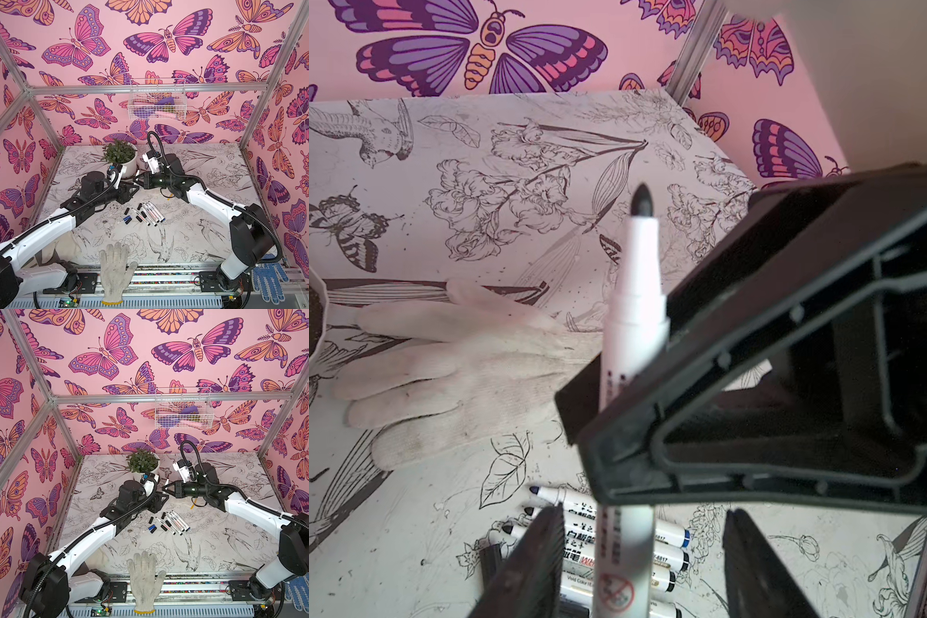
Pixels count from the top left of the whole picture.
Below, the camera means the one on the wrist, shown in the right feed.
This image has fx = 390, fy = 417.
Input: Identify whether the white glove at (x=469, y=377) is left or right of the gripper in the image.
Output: left
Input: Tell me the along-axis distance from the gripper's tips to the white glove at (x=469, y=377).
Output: 18.7 centimeters
